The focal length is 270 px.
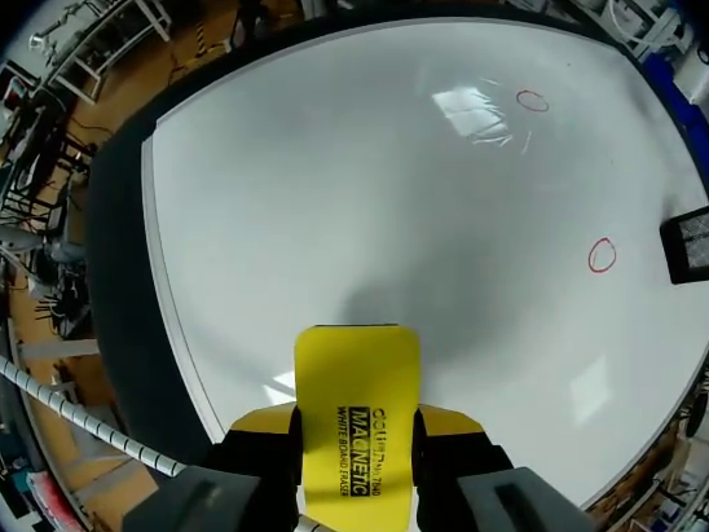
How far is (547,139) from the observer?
18.3 cm

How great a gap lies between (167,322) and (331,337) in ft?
0.553

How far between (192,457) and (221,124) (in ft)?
0.984

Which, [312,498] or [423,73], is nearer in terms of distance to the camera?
[312,498]

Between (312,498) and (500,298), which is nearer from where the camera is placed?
(312,498)

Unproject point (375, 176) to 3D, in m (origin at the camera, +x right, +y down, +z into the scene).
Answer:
(0.015, -0.063, 0.185)

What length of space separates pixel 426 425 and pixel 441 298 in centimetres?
10.1

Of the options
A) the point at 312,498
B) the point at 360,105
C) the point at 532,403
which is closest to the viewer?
the point at 312,498

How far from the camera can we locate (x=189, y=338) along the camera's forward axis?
17.7cm

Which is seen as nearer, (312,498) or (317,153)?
(312,498)

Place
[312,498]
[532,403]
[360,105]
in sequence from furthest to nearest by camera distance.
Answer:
[360,105], [532,403], [312,498]

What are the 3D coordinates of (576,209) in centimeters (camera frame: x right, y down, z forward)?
(18.7, -5.3, 17.1)

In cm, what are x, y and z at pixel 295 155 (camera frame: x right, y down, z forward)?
(-4.4, -8.4, 19.3)

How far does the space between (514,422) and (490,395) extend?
0.112ft

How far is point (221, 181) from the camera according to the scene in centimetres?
19.5

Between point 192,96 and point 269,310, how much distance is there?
25.6 centimetres

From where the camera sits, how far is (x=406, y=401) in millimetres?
89

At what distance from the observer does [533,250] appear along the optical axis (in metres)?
0.169

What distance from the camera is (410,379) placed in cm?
9.1

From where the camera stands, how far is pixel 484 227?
174mm

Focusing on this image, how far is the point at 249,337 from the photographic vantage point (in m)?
0.174

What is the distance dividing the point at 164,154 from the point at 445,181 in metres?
0.259

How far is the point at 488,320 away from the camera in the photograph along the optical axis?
0.164 meters
